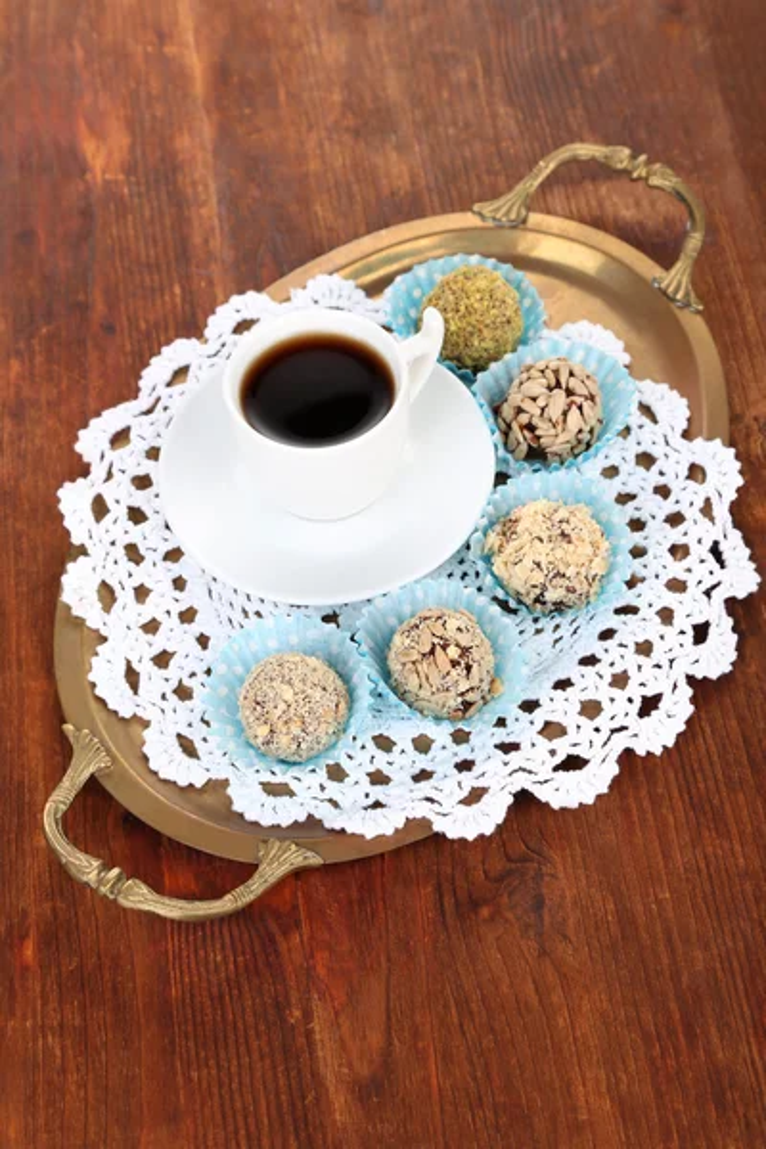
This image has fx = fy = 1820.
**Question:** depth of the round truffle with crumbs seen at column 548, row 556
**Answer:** about 0.641 m

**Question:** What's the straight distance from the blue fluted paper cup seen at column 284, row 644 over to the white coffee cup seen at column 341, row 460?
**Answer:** about 0.071 m

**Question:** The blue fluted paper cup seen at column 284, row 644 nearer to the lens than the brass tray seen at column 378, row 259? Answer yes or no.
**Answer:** yes

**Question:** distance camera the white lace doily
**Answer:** about 0.636 m

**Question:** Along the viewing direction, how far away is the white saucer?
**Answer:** about 0.654 m

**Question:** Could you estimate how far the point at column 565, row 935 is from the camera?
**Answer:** about 0.618 m

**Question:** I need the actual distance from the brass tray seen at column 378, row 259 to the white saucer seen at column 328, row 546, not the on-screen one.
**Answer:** about 0.149 m

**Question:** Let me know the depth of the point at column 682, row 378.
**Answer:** about 0.710 m

